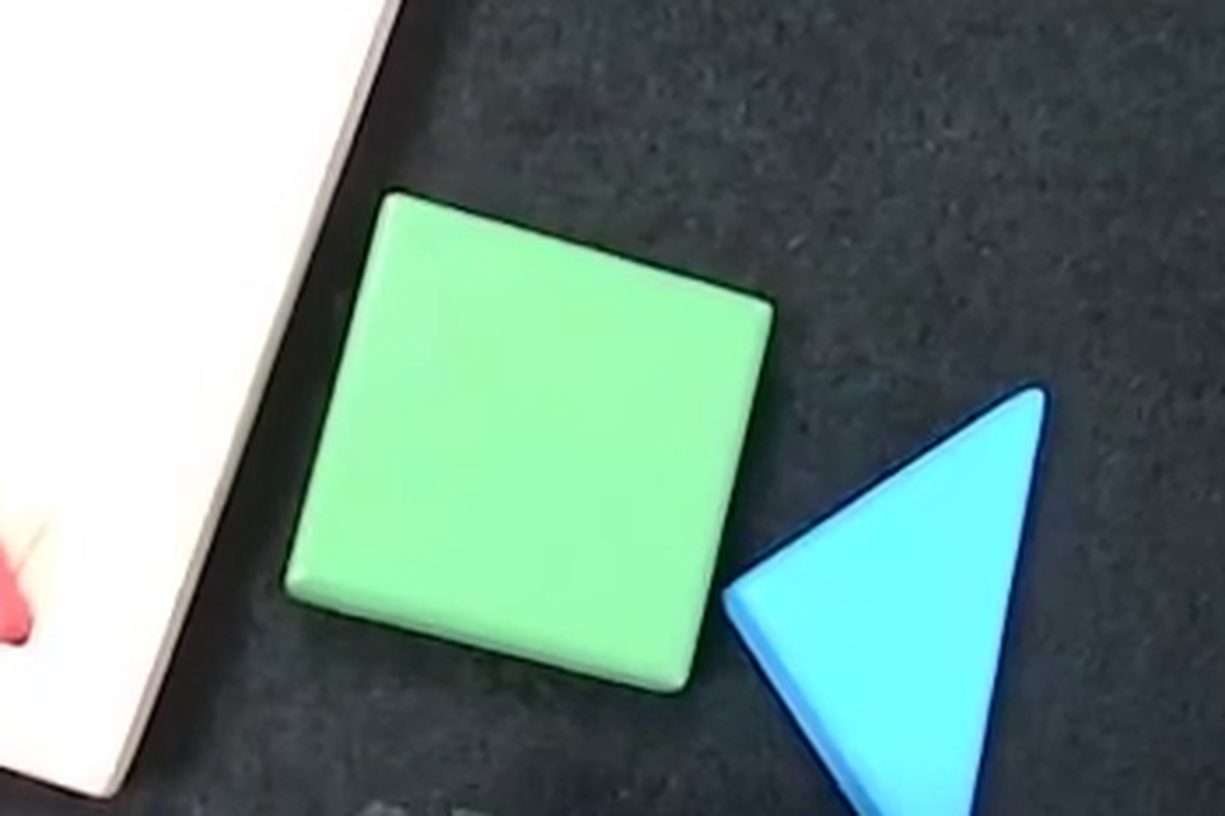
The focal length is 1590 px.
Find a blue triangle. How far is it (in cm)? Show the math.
Position in the image: (869, 618)
Edge pixels: (724, 601), (1000, 652)
Size in pixels = sqrt((1000 - 724)**2 + (652 - 601)**2) = 281 px
Actual size ~ 2.6 cm
Depth = focal length * actual size / size in pixels = 1590 * 2.6 / 281 = 14.7 cm
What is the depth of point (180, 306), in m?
0.143
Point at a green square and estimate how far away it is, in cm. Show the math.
Position in the image: (544, 393)
Edge pixels: (333, 393), (730, 496)
Size in pixels = sqrt((730 - 333)**2 + (496 - 393)**2) = 410 px
Actual size ~ 3.7 cm
Depth = focal length * actual size / size in pixels = 1590 * 3.7 / 410 = 14.3 cm
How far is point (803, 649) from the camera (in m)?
0.145
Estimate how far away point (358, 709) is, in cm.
14.8
